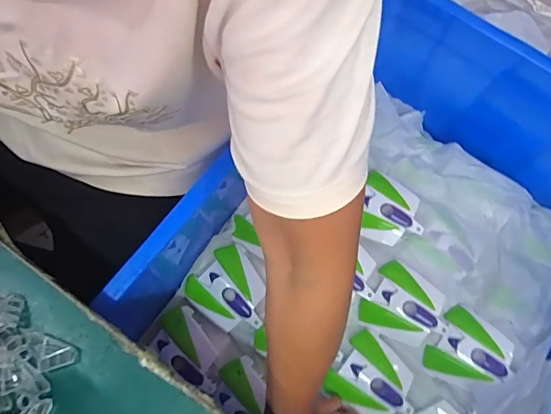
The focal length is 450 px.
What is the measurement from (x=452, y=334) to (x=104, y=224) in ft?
1.480

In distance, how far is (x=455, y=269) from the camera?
0.608 m

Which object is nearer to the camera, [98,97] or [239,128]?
[239,128]

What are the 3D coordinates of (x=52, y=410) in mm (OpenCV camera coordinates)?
(-163, 149, 326)

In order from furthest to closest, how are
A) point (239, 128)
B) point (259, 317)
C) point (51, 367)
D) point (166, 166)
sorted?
1. point (259, 317)
2. point (166, 166)
3. point (51, 367)
4. point (239, 128)

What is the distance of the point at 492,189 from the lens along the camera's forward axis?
25.33 inches

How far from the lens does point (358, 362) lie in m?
0.549

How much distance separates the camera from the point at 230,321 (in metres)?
0.564

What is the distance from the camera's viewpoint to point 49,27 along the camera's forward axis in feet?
0.811

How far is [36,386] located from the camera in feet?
1.069

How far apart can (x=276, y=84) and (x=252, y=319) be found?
15.98 inches

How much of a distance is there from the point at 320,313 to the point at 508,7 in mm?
642

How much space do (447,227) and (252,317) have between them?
0.296 meters

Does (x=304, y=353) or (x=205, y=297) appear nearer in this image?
(x=304, y=353)

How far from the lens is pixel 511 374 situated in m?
0.542

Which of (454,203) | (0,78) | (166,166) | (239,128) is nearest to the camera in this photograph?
(239,128)

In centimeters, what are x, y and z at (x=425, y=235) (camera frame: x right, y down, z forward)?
(20.4, 3.9, 60.9)

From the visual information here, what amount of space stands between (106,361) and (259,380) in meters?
0.245

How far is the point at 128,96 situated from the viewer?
0.274m

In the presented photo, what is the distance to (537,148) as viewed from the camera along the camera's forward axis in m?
0.623

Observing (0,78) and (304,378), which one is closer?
(0,78)

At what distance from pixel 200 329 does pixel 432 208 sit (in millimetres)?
357

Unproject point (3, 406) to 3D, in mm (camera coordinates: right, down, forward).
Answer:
(-197, 145, 324)
